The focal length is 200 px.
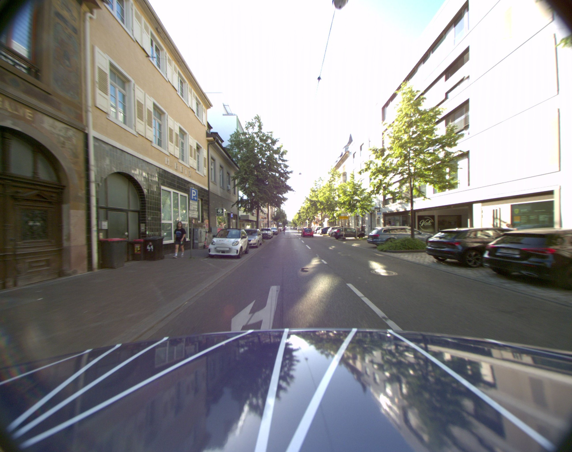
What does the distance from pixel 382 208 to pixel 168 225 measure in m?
24.8

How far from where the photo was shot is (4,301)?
436 cm

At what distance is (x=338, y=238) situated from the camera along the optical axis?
2592cm

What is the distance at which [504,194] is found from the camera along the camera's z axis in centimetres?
1158

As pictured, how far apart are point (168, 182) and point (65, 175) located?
5142 mm

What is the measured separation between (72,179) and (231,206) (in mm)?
17190

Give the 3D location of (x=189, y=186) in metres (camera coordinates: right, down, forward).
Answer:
(-6.45, -2.77, 13.21)

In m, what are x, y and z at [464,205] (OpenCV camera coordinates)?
(13.41, -1.71, 15.18)

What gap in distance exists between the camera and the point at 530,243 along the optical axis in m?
5.17

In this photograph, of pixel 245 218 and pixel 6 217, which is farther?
pixel 245 218

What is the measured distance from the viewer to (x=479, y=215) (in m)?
13.3

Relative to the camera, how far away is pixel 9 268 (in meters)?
4.84

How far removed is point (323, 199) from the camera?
3108cm

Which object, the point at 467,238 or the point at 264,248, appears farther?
the point at 264,248

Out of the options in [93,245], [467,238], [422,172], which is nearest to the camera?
[93,245]

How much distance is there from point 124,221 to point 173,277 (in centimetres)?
381

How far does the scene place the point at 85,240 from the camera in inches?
252

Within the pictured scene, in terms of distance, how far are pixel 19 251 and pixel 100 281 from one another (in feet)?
5.93

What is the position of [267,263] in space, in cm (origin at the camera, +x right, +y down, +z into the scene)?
(-95, 170, 960)

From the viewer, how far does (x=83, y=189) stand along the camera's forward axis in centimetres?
635

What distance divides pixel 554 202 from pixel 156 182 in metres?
19.0

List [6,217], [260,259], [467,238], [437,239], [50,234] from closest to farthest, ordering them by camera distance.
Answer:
1. [6,217]
2. [50,234]
3. [467,238]
4. [437,239]
5. [260,259]

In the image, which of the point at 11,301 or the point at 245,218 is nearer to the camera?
the point at 11,301
